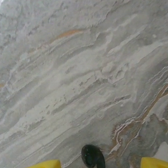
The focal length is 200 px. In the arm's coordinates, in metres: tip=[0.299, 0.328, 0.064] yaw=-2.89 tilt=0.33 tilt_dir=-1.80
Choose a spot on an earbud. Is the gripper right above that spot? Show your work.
Earbud: at (94, 161)
Where the gripper would land: (90, 133)
Error right in the image ~ 0.001 m
Error up in the image ~ -0.016 m
Image right, in the arm's axes = (cos(yaw), sin(yaw)) = (cos(-2.89), sin(-2.89)) = (-0.969, -0.249)
Image up, in the arm's axes = (-sin(yaw), cos(yaw)) = (0.249, -0.969)
Move = error right * image right + error up * image up = 0.001 * (-0.969, -0.249) + (-0.016) * (0.249, -0.969) = (-0.005, 0.015) m
New position = tip + move = (0.299, 0.328) + (-0.005, 0.015) = (0.294, 0.343) m
Distance to move = sqrt((-0.005)**2 + 0.015**2) = 0.016 m
Lined up (within 0.02 m)? 0.016 < 0.02, so yes
